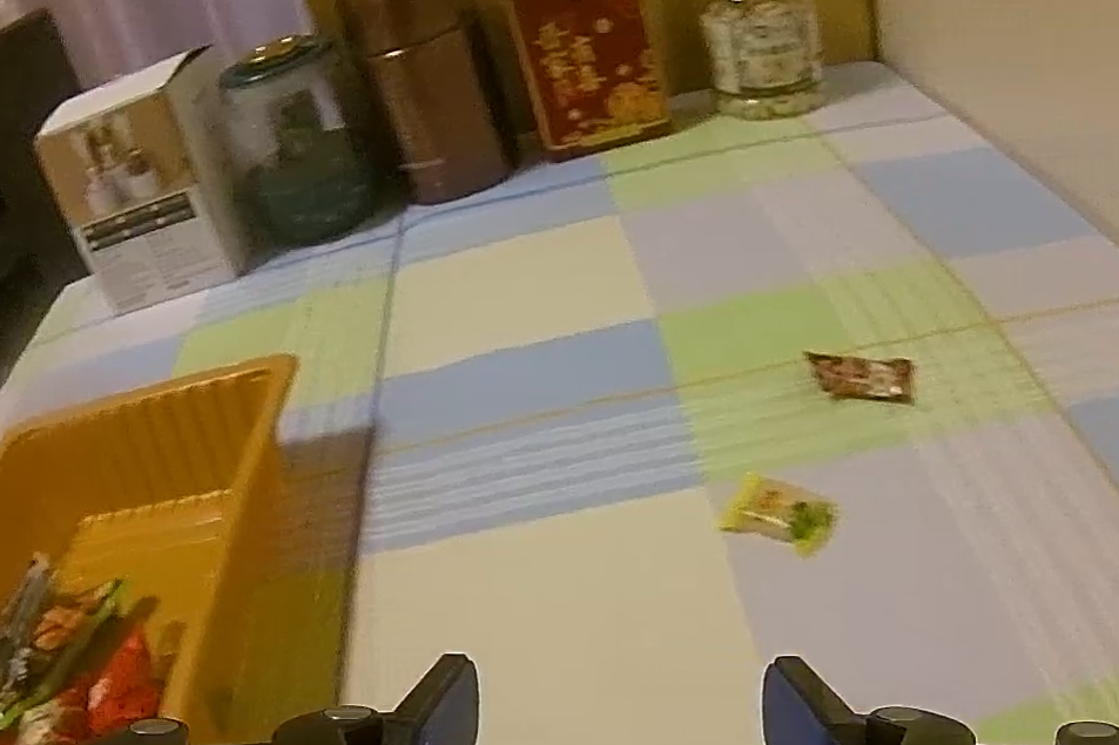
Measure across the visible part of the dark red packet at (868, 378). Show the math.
True size ≈ 5.2 cm
Edges: (811, 374), (914, 382)
Size in pixels = sqrt((914 - 811)^2 + (382 - 374)^2) = 103 px
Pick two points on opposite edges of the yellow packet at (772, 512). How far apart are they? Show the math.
True size ≈ 4.7 cm
Edges: (730, 499), (831, 531)
Size in pixels = sqrt((831 - 730)^2 + (531 - 499)^2) = 106 px
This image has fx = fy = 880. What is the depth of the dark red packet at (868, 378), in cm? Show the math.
Depth = focal length * true size / size in pixels = 880 * 5.2 / 103 = 44.4 cm
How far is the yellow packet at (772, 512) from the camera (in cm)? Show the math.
Depth = focal length * true size / size in pixels = 880 * 4.7 / 106 = 39.0 cm
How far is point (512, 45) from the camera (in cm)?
68.7
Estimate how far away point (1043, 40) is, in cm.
48.6
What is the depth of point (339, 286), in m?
0.631
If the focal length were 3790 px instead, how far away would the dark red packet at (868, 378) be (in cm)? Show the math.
Depth = focal length * true size / size in pixels = 3790 * 5.2 / 103 = 191.3 cm
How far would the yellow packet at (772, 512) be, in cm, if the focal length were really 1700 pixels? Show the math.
Depth = focal length * true size / size in pixels = 1700 * 4.7 / 106 = 75.4 cm
